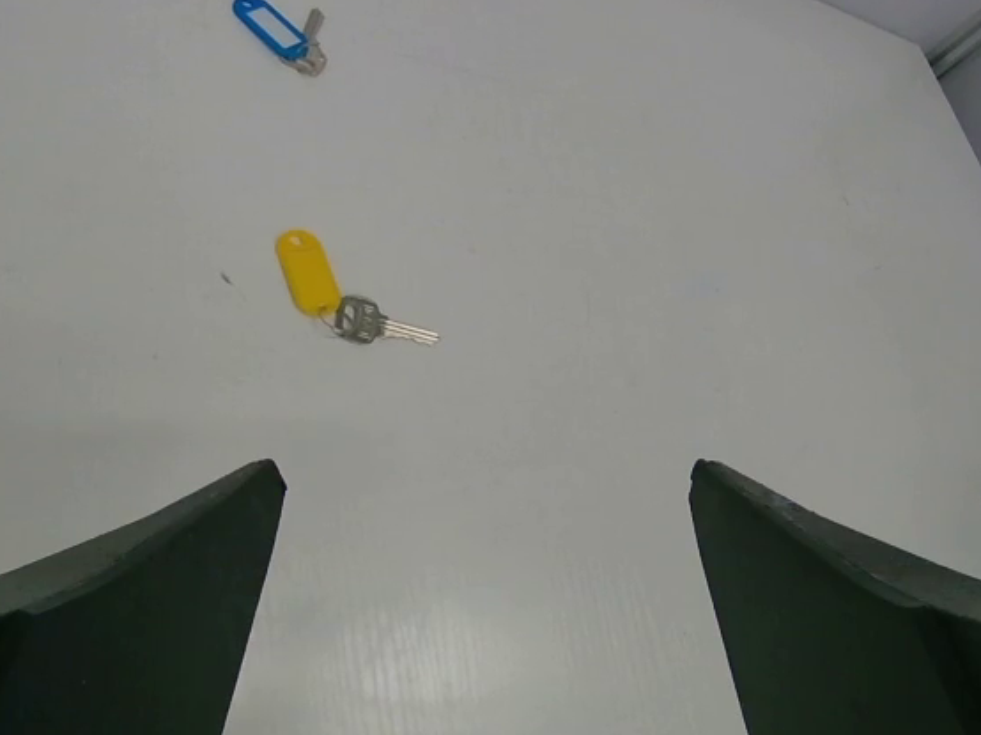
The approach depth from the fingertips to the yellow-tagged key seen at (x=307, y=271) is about 17.5 cm.
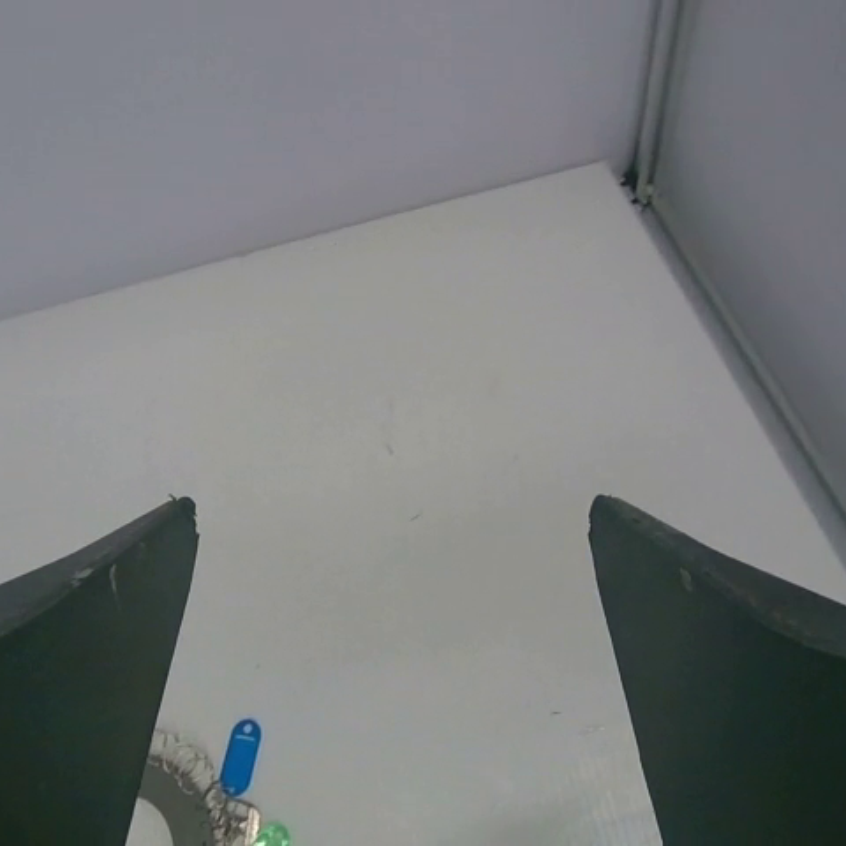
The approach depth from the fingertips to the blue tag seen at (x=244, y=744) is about 5.1 cm.
